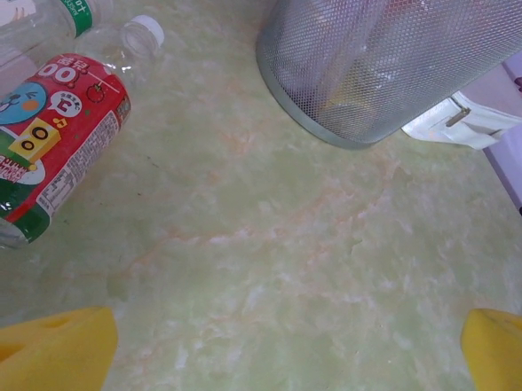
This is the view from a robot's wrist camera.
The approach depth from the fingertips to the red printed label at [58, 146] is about 11.3 cm.
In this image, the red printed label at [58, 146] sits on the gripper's left.
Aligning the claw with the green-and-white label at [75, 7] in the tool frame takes 16.2 cm to the left and 6.9 cm up.
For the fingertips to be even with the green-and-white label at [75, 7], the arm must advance 22.2 cm.
